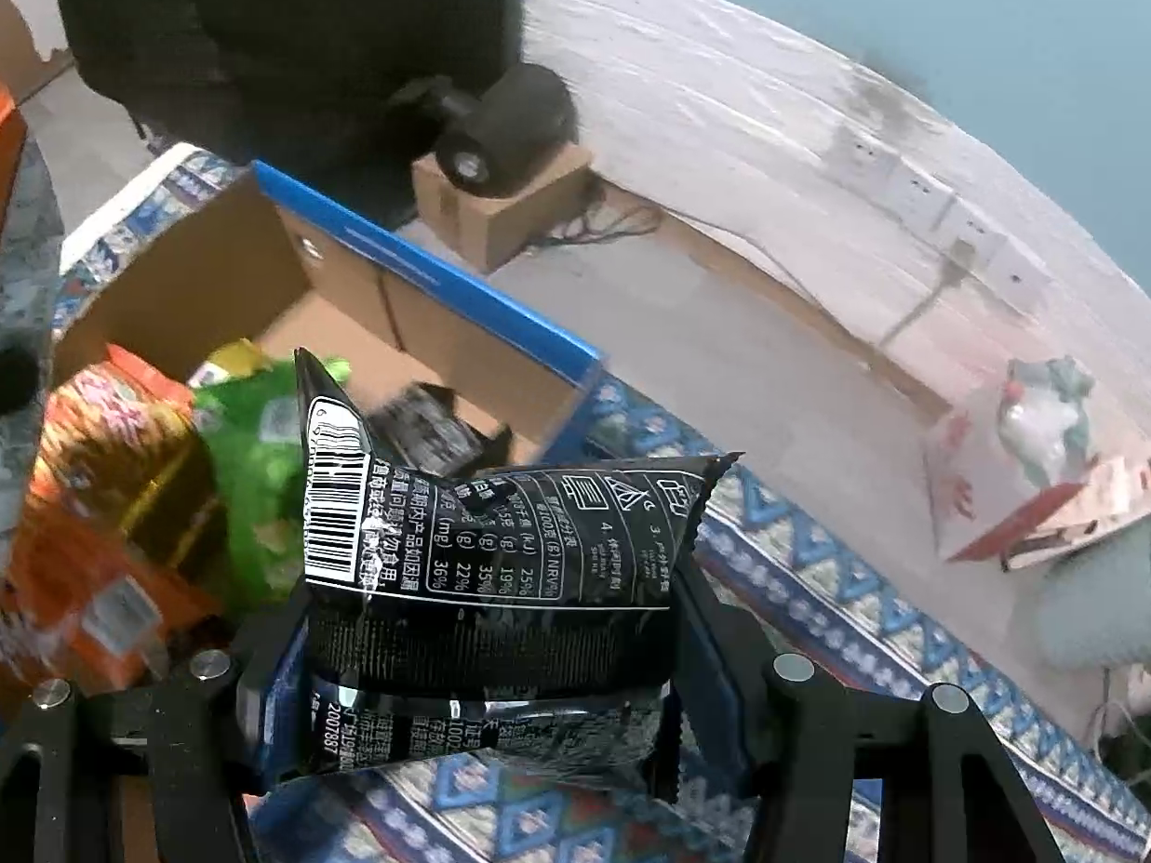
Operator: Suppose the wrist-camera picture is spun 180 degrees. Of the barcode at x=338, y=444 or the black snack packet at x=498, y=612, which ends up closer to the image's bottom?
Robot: the barcode
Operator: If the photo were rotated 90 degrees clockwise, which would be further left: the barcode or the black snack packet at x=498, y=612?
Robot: the black snack packet
